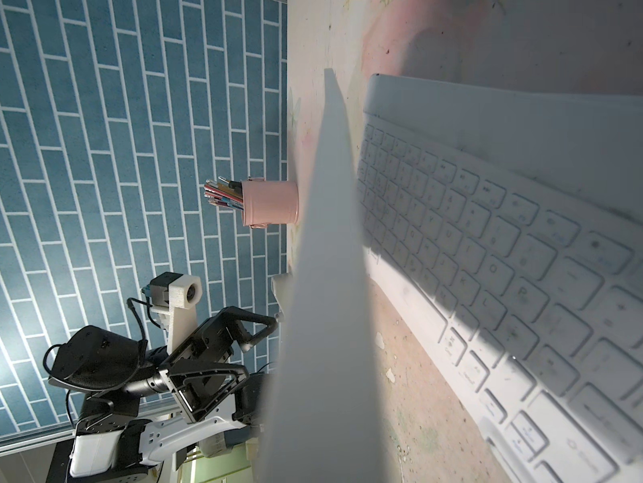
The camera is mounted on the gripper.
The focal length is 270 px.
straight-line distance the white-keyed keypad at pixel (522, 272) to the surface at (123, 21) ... 0.755 m.
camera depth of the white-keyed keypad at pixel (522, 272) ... 0.121 m.
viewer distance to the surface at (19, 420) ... 0.691 m.
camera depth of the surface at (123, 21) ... 0.545 m.
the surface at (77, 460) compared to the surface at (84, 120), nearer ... The surface at (77, 460).
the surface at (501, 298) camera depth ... 0.131 m.
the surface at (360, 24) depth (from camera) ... 0.298 m.
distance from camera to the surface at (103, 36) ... 0.541 m.
